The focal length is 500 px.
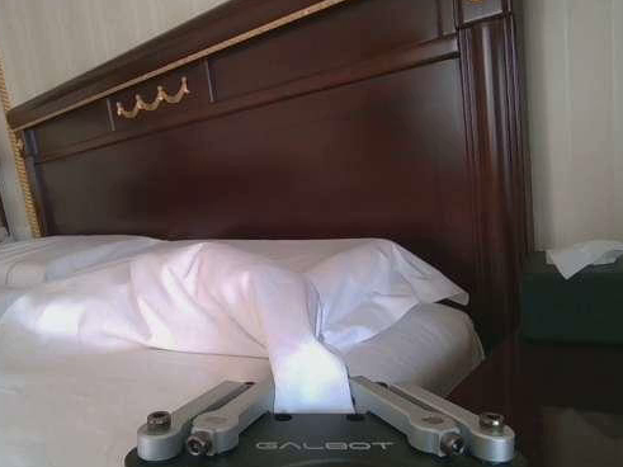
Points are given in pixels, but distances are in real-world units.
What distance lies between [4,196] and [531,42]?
2.358 m

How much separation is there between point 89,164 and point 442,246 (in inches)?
49.47

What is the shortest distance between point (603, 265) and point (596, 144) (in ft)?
0.943

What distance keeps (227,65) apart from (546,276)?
84.0cm

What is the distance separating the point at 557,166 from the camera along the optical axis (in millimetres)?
793

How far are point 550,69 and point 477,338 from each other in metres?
0.421

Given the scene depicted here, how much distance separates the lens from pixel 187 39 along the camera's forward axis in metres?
1.172

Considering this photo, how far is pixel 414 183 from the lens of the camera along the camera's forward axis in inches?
35.32

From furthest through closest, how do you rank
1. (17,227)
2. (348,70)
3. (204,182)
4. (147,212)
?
(17,227)
(147,212)
(204,182)
(348,70)

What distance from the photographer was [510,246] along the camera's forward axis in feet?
2.615

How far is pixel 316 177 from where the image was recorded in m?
1.035

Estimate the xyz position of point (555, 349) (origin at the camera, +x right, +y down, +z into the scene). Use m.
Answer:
(0.262, 0.126, 0.544)

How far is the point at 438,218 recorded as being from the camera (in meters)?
0.881

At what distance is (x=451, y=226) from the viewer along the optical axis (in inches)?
34.18

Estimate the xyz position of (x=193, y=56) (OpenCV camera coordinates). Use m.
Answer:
(-0.277, -0.414, 1.166)

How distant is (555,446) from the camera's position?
1.272ft

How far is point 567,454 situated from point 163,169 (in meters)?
1.216

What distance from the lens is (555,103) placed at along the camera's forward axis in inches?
30.60

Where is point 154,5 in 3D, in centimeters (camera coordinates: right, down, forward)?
(-41.4, -59.7, 130.2)

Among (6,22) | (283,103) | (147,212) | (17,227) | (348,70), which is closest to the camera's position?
(348,70)

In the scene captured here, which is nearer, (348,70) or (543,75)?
(543,75)

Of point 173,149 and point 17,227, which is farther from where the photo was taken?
point 17,227

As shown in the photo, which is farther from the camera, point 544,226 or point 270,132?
point 270,132
